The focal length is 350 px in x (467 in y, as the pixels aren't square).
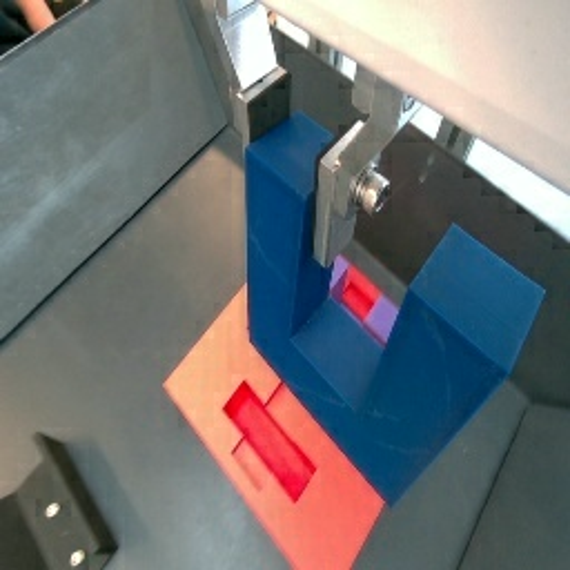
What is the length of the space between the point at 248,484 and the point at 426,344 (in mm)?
281

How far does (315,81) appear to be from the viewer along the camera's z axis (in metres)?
0.46

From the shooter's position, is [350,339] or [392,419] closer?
[392,419]

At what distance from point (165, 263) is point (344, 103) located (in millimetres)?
294

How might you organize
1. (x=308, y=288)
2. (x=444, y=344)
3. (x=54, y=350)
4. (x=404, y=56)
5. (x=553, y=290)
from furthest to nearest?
(x=54, y=350)
(x=553, y=290)
(x=308, y=288)
(x=444, y=344)
(x=404, y=56)

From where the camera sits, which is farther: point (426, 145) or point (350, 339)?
point (426, 145)

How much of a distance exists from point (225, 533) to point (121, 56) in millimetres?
509

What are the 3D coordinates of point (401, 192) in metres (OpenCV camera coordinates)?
(0.152, -0.085, 0.429)

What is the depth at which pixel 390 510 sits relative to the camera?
37.8 cm

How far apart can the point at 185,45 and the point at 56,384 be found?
1.394ft

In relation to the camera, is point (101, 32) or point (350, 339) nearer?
point (350, 339)

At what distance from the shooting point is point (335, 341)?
0.17m

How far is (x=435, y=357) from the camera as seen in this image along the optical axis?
0.10m

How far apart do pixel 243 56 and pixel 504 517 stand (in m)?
0.41

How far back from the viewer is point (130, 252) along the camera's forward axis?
51.0 cm

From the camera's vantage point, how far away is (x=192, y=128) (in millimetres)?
570

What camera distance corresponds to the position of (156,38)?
21.09 inches

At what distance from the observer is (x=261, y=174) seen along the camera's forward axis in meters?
0.13

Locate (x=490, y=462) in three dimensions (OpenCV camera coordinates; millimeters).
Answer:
(243, 153, 394)

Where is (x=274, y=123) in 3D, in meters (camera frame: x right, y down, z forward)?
(-0.001, -0.047, 0.136)

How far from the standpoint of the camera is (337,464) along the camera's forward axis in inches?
13.61

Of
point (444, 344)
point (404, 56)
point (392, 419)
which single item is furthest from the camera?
point (392, 419)

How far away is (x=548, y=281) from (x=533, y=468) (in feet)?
0.49
